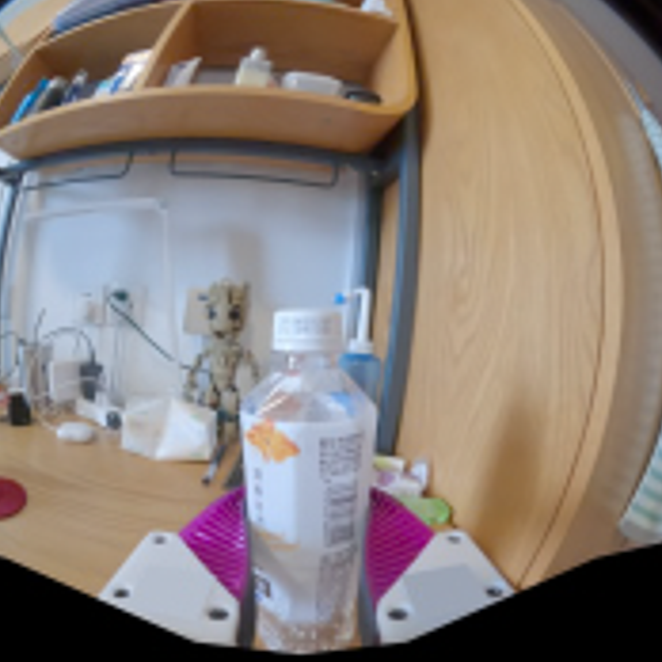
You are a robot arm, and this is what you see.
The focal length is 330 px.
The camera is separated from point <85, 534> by 0.189 m.
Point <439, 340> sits 0.406 m from the camera.
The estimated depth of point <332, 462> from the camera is 0.097 m.
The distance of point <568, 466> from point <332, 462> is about 0.214 m.
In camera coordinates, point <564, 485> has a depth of 0.184 m.
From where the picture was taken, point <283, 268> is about 0.637 m away.
